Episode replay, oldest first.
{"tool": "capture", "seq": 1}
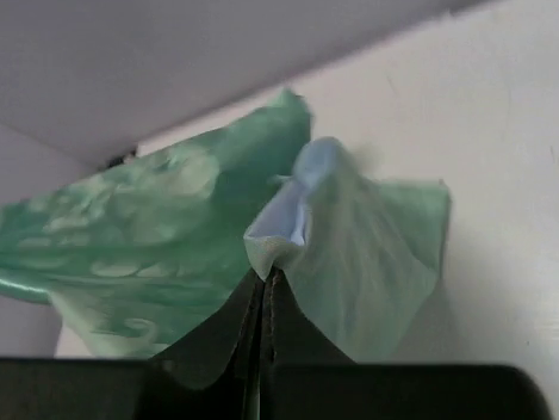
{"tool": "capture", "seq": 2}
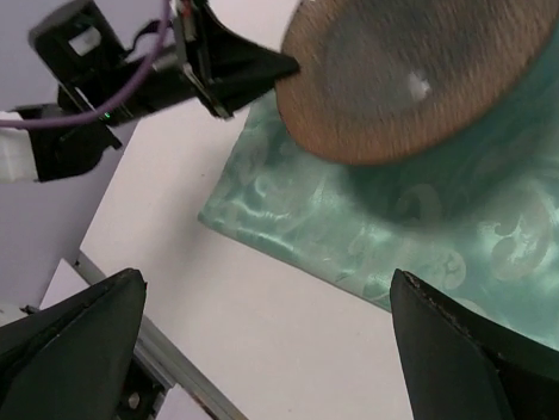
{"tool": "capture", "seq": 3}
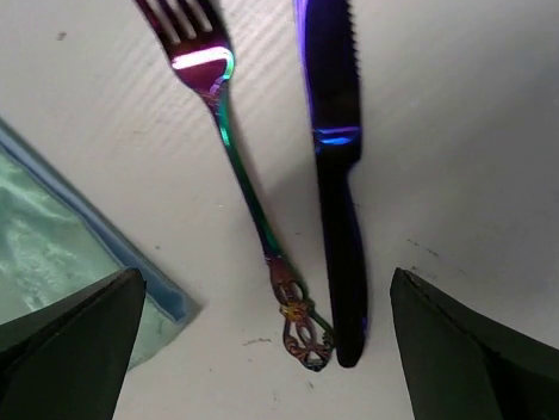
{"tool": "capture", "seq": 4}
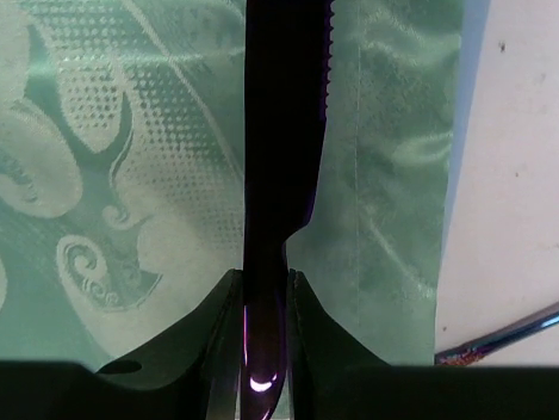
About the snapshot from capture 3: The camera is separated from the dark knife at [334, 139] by 18.3 centimeters.
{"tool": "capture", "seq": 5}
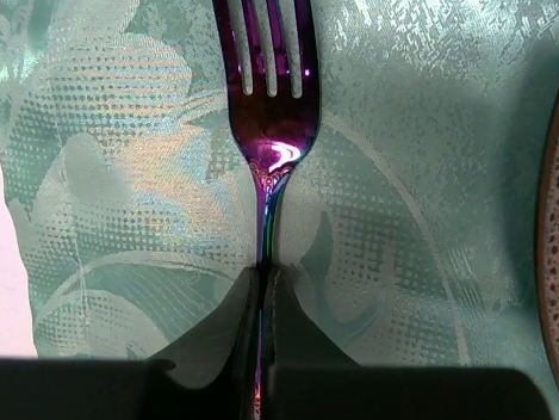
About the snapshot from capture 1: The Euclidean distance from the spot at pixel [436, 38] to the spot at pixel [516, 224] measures 26.0 centimeters.
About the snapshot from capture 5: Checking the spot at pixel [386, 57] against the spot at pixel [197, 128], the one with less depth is the spot at pixel [386, 57].
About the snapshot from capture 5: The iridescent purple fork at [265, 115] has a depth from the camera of 12.6 centimeters.
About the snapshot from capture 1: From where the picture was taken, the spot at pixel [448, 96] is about 51.6 centimeters away.
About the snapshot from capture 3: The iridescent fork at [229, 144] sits 19.3 centimeters from the camera.
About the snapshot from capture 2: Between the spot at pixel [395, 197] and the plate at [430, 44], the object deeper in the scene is the spot at pixel [395, 197].
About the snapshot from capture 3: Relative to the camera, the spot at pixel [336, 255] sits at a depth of 20.0 centimeters.
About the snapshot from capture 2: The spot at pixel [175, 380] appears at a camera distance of 55.5 centimeters.
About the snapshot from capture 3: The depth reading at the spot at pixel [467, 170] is 17.8 centimeters.
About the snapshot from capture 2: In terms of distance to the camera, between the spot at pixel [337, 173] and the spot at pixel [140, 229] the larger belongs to the spot at pixel [140, 229].
